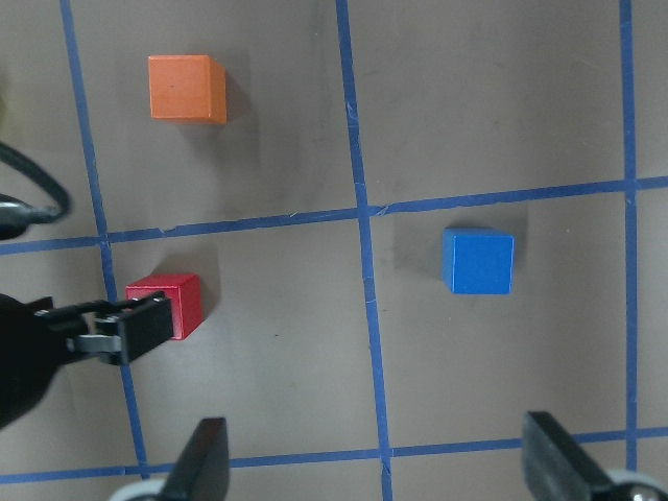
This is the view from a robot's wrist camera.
If a robot used the red block seen at [180, 287]'s position as its estimate of where the blue block seen at [476, 253] is, which way would that estimate be off in the image, right or left? left
Would a small pan to the left move the blue block seen at [476, 253] closer to the edge of the picture? yes
